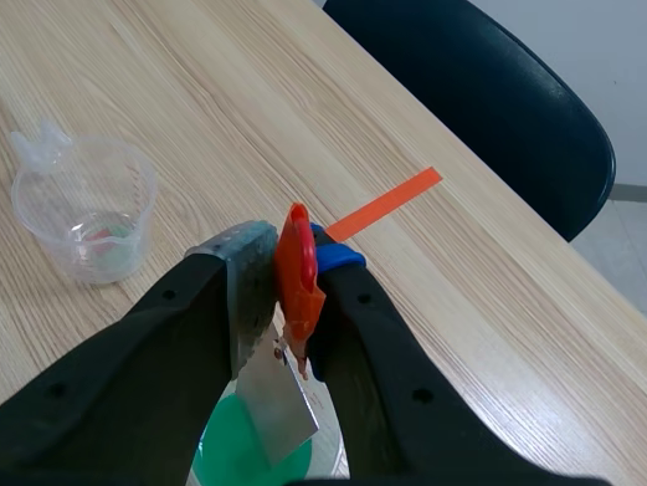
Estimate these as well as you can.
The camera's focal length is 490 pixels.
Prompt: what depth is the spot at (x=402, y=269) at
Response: 46.1 centimetres

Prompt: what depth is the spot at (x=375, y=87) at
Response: 57.7 centimetres

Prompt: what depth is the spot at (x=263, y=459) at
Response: 33.8 centimetres

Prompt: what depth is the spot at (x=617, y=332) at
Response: 47.4 centimetres

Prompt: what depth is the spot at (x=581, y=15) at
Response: 97.1 centimetres

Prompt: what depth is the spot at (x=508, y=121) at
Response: 55.6 centimetres

